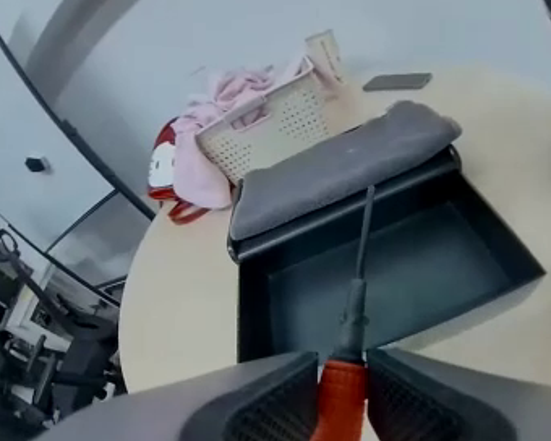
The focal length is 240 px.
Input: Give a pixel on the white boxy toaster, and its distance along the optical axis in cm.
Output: I can't see the white boxy toaster here.
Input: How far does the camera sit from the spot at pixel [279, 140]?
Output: approximately 42.7 centimeters
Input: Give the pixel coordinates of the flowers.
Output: I don't see any flowers in this image.
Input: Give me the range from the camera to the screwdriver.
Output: approximately 8.6 centimeters
